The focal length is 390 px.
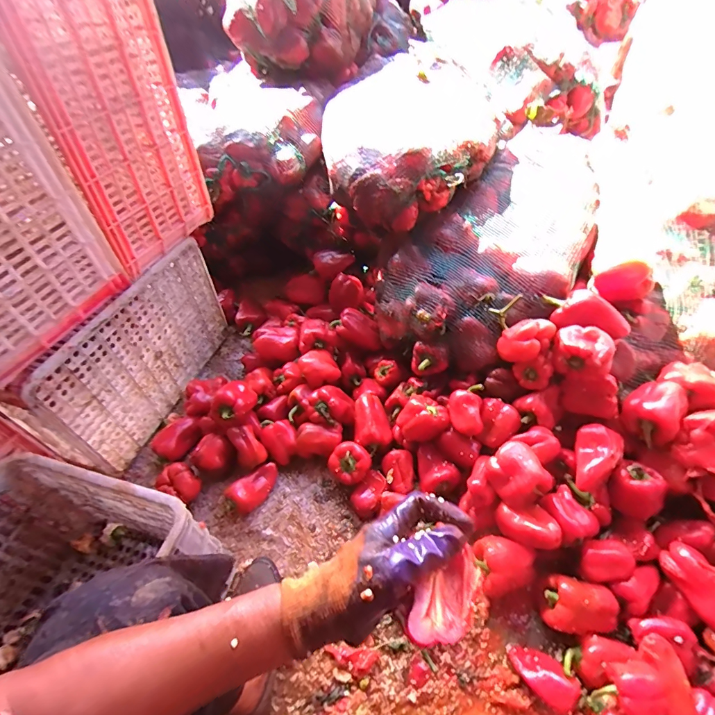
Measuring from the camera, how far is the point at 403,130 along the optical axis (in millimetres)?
1059

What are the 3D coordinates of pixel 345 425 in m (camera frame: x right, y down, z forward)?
(-0.028, 0.156, 0.890)

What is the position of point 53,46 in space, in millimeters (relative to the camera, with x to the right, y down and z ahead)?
(-429, -439, 552)

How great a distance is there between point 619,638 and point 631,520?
198 mm

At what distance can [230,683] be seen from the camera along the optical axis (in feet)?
0.940

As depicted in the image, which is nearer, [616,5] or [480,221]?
[480,221]

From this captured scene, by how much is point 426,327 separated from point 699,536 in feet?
2.014

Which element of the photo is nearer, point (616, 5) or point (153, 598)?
point (153, 598)

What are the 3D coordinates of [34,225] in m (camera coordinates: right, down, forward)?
(-0.487, -0.198, 0.590)

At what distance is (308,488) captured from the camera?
0.873 m

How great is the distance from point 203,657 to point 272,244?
111.9 cm

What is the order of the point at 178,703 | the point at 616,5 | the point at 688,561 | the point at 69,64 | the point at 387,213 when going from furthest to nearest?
the point at 616,5 > the point at 387,213 > the point at 688,561 > the point at 69,64 > the point at 178,703

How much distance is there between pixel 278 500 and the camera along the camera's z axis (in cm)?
85.5

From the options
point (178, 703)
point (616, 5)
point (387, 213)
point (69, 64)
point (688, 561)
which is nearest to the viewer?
point (178, 703)

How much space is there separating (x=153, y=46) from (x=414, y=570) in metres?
0.911

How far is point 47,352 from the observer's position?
26.60 inches

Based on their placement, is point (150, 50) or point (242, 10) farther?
point (242, 10)

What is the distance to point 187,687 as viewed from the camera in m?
0.272

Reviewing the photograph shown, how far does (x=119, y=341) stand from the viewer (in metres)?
0.802

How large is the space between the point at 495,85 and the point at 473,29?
249 mm

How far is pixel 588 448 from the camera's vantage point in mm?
737

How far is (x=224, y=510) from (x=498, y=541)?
0.555 m

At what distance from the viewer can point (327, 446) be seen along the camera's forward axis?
86.4 cm
